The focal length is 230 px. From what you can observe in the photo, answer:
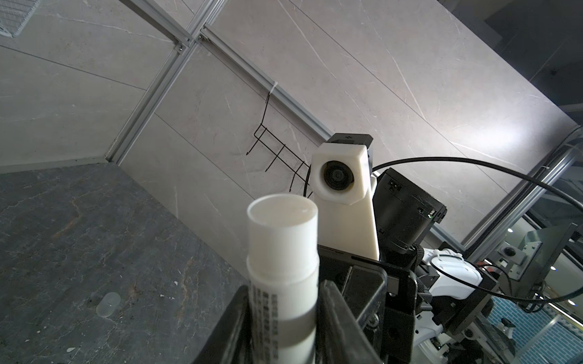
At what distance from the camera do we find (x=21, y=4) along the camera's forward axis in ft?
0.803

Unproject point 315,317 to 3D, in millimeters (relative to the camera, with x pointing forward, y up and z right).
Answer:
(85, -45, 8)

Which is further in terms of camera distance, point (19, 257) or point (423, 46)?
point (423, 46)

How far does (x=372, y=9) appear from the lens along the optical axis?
631mm

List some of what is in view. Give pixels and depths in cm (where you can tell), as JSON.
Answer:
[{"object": "small clear cylinder", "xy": [108, 303]}, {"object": "white glue stick", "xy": [283, 243], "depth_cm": 7.0}]

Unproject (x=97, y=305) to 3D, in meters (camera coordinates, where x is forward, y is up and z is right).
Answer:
(0.388, -0.191, -0.323)

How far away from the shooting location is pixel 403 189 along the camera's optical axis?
0.209m

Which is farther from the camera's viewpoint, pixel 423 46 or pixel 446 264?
pixel 423 46

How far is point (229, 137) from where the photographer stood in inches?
28.27

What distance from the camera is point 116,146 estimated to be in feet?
2.303

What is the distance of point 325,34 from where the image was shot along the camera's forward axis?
0.651 meters

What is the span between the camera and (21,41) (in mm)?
353

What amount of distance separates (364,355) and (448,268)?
1.301ft

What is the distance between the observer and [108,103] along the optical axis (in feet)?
1.902

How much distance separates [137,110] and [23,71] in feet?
0.993

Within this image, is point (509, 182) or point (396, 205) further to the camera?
point (509, 182)

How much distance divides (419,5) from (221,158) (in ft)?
2.329

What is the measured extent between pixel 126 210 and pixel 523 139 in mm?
1099
